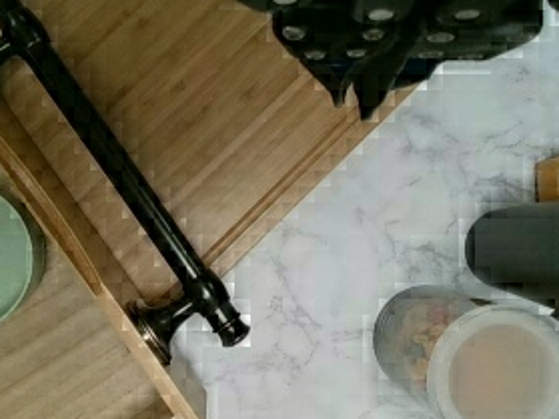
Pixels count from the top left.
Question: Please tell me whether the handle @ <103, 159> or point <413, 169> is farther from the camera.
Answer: point <413, 169>

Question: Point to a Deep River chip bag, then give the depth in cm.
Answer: Deep River chip bag not visible

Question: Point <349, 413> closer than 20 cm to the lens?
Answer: no

